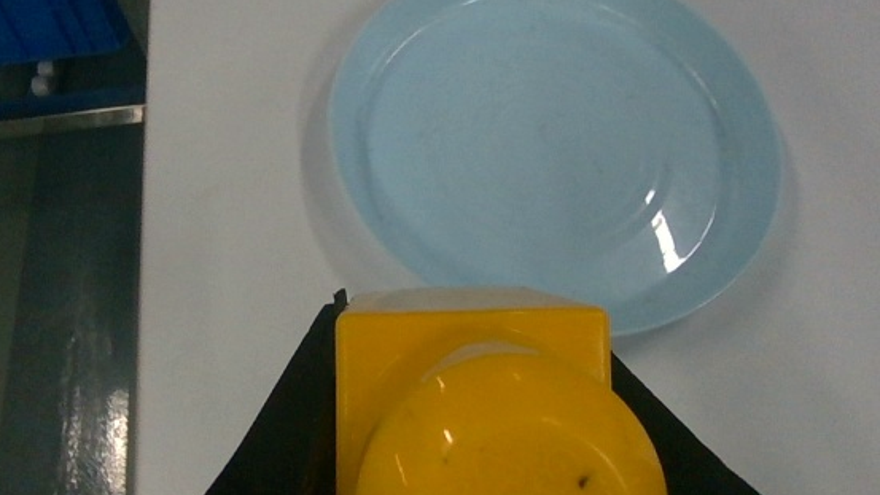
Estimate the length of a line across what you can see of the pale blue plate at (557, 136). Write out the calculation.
True span ≈ 19.0 cm
Endpoints: (336, 77), (779, 196)
Span in pixels = √((779 - 336)² + (196 - 77)²) = 459 px
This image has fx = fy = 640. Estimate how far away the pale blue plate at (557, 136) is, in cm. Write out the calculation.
Distance from the camera = focal length × true span / span in pixels = 640 × 19.0 / 459 = 26.5 cm
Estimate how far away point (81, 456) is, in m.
0.883
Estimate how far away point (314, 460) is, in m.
0.064
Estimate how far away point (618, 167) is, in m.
0.270
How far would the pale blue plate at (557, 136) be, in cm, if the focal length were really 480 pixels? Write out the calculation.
Distance from the camera = focal length × true span / span in pixels = 480 × 19.0 / 459 = 19.9 cm
